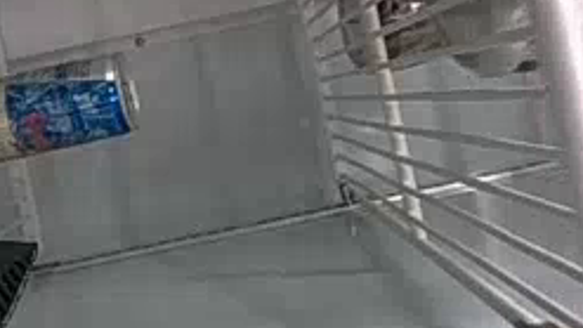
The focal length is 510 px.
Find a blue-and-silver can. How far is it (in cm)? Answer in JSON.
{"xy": [60, 107], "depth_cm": 30.1}
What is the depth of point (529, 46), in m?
0.159
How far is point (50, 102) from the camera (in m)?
0.301
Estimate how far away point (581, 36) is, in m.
0.122
